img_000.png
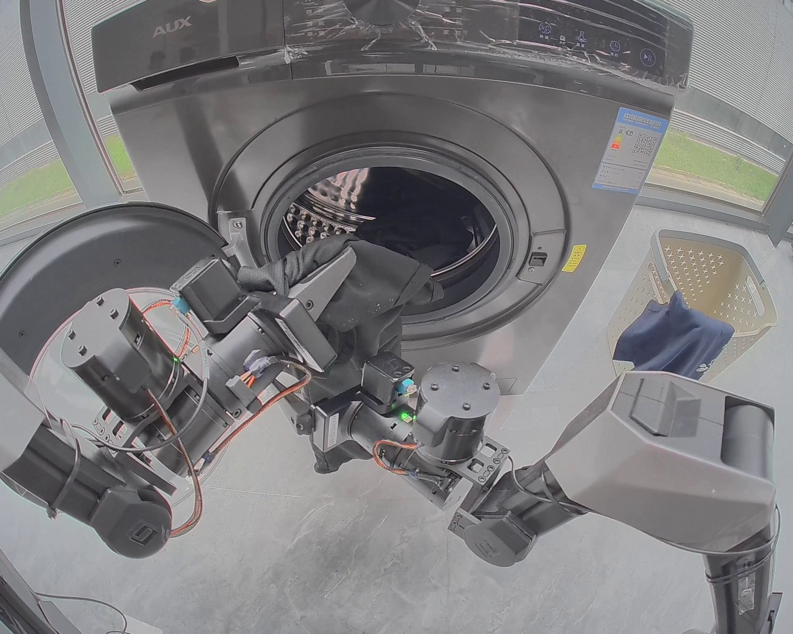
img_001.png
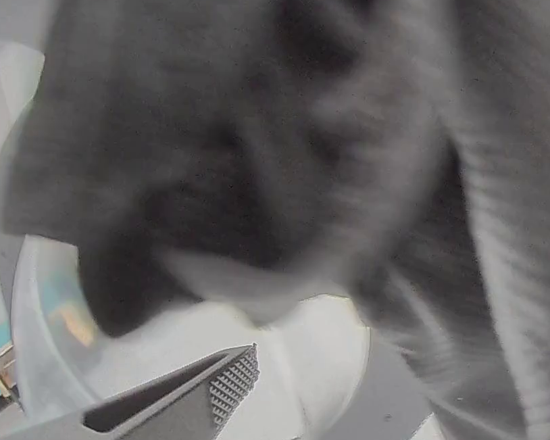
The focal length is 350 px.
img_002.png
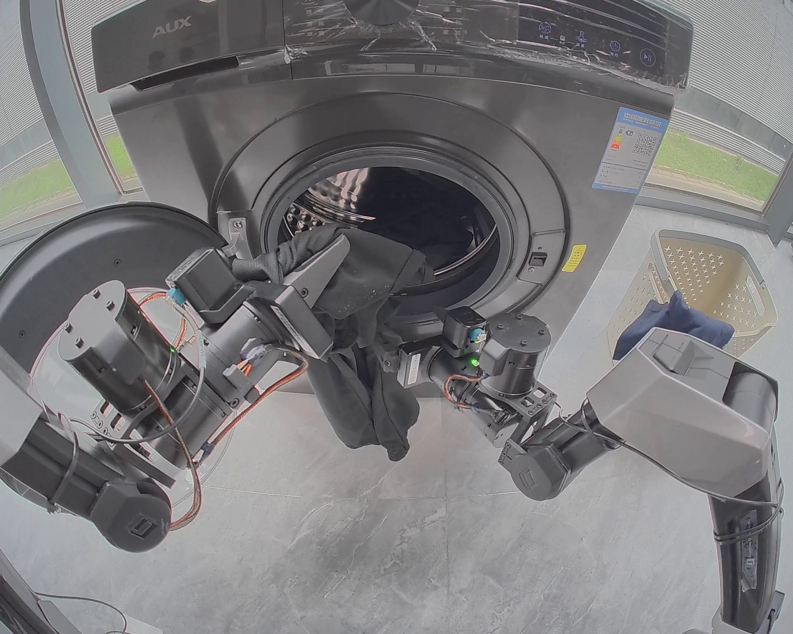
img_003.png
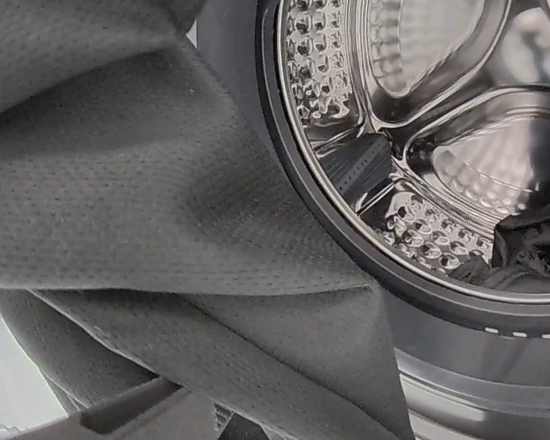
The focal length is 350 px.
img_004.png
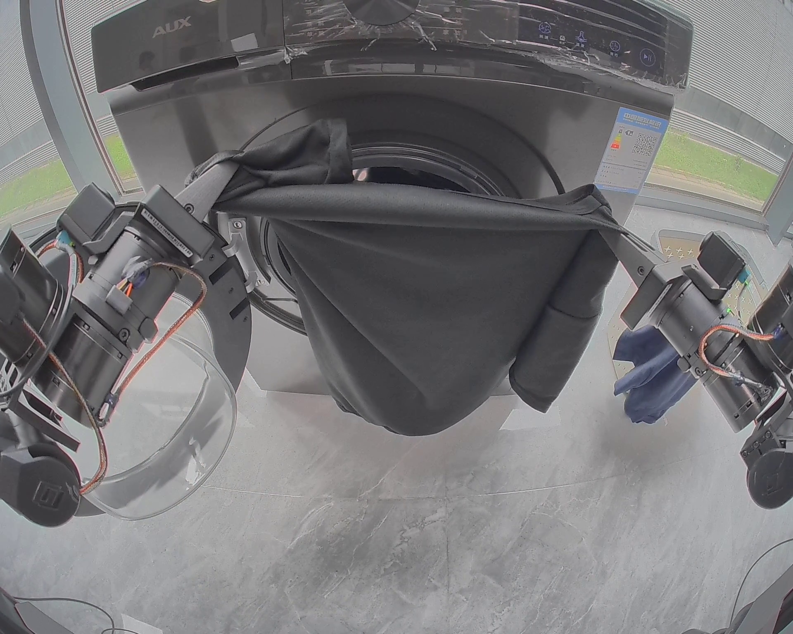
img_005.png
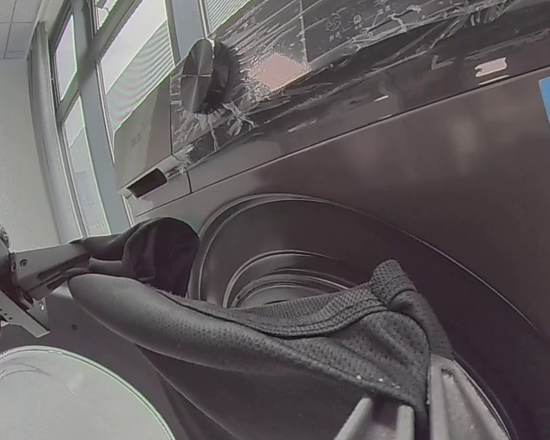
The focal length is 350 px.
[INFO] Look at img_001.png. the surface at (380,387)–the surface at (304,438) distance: 8.7 centimeters.
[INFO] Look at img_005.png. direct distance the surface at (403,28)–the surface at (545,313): 16.2 centimeters.
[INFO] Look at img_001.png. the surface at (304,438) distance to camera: 29.5 centimeters.
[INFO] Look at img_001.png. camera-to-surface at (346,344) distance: 26.4 centimeters.
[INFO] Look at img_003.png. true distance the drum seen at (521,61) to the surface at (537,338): 27.7 centimeters.
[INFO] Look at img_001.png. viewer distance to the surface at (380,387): 26.9 centimeters.
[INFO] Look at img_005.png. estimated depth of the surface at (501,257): 15.0 centimeters.
